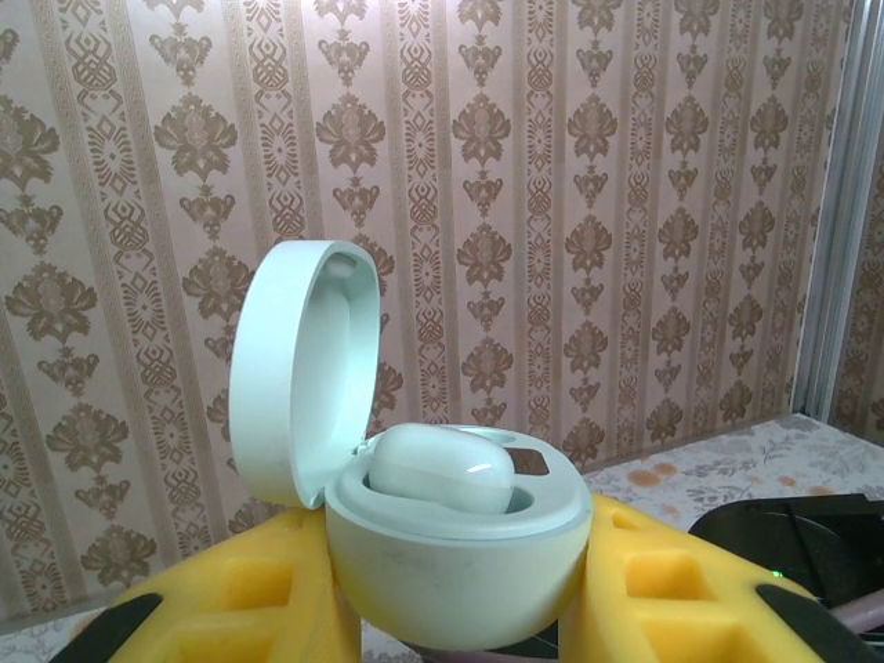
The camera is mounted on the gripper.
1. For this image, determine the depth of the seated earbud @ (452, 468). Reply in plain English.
2.8 inches or so.
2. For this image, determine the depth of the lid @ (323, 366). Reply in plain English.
3.9 inches or so.
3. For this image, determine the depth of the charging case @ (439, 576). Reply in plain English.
2.5 inches or so.
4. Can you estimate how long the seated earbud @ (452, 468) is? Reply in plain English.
Approximately 0.8 inches.
